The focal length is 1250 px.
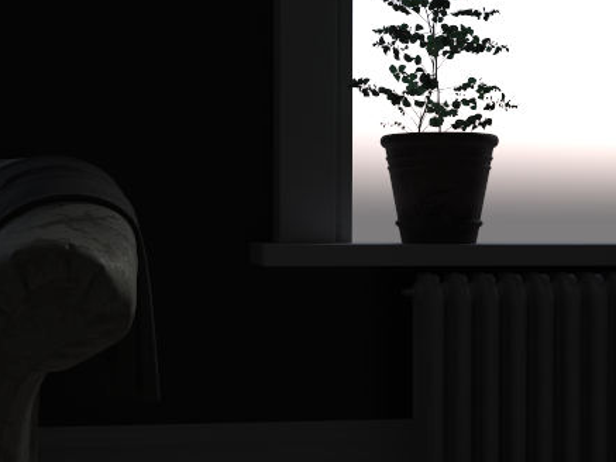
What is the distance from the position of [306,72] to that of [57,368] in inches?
73.2

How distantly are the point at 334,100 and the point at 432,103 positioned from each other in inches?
13.5

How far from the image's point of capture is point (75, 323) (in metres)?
2.30

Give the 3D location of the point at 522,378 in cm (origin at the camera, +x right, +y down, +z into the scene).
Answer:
(65, 45, 381)

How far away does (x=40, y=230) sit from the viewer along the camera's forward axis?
244 centimetres

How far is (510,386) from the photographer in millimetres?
3843

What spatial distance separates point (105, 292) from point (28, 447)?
0.38 meters

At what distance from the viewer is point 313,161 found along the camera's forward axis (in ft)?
12.9

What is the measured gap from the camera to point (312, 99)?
395 centimetres

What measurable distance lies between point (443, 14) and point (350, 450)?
1431mm

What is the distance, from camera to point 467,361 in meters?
3.78

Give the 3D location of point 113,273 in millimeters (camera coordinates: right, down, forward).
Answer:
(-362, 80, 2315)

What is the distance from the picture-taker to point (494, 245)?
389cm

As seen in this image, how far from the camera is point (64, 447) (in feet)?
12.9

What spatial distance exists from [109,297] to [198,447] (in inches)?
70.8

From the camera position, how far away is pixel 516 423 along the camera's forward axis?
3822 millimetres

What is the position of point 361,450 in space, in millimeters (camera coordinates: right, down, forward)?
(175, 719, 4102)
